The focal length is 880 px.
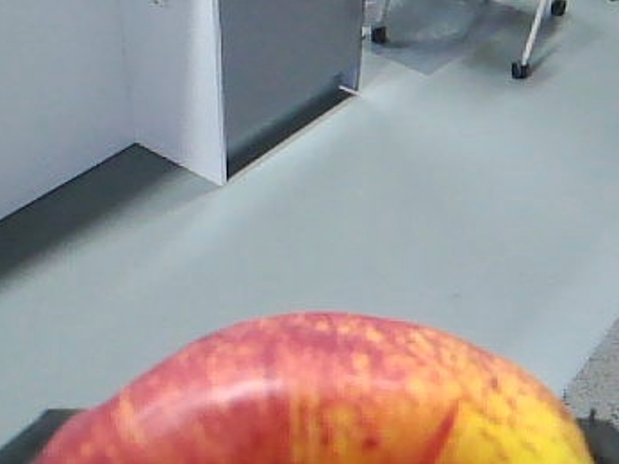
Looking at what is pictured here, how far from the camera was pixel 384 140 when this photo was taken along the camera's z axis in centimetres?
247.6

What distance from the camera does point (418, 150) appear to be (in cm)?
244.1

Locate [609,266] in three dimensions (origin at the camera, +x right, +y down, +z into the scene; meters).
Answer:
(0.712, 0.083, 2.079)

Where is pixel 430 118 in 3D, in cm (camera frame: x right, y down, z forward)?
(35.5, -33.2, 257.5)

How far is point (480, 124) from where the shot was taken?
2558mm

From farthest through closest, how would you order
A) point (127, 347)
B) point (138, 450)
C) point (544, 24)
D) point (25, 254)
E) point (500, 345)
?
point (544, 24) > point (25, 254) > point (500, 345) > point (127, 347) > point (138, 450)

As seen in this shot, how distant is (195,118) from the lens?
2.217m

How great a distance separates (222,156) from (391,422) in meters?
2.137

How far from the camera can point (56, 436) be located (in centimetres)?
10.5

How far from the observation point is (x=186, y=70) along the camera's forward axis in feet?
7.023

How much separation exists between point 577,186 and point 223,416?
2.309m

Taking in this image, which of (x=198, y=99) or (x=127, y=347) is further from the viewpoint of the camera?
(x=198, y=99)

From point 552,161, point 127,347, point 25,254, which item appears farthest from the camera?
point 552,161

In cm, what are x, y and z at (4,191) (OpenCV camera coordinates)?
(-72.7, -9.5, 213.6)

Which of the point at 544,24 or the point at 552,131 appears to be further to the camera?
the point at 544,24

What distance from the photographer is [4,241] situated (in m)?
2.096

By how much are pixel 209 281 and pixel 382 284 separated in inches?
17.41

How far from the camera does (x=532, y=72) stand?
9.227 ft

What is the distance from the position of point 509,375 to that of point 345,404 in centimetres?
3.5

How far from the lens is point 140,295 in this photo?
67.53 inches

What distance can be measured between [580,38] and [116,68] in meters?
1.608

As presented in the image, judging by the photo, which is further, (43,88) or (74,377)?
(43,88)

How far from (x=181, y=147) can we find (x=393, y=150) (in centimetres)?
58.0
